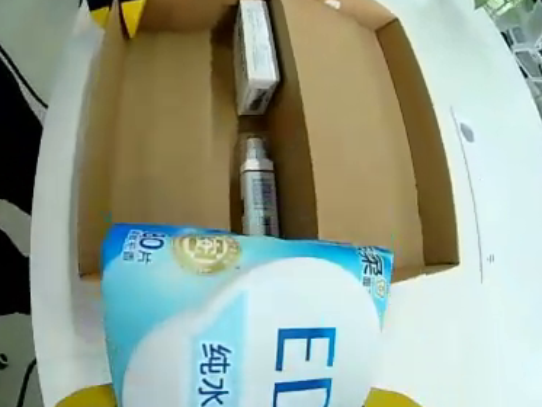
Operator: Determine whether the blue wet-wipe pack at column 249, row 391 or the white-and-green medicine carton at column 256, row 54 is closer to the camera.
Robot: the blue wet-wipe pack
Operator: Find the depth of the silver bottle at column 257, row 195. In centimetres, please.
Robot: 25.8cm
Operator: What's the camera's distance to the open shoe box at column 176, row 115, in centimetres?
Robot: 28.7cm
Operator: Which is farther from the spot the photo was taken from, the spot at pixel column 173, row 70 or the spot at pixel column 292, row 265?
Robot: the spot at pixel column 173, row 70
Operator: How do the spot at pixel column 321, row 375 and the spot at pixel column 393, row 98 compare, which is closer to the camera?
Robot: the spot at pixel column 321, row 375
Operator: Report the point-to-point distance between the silver bottle at column 257, row 195 and the spot at pixel column 173, row 70. In centimetres, please.
Robot: 17.2cm
Operator: Tell me if the spot at pixel column 218, row 390 is farther away than the spot at pixel column 244, row 83. Answer yes or no.
Robot: no
Operator: Range to the spot at pixel column 295, row 246, in centimetres?
Robot: 7.9cm
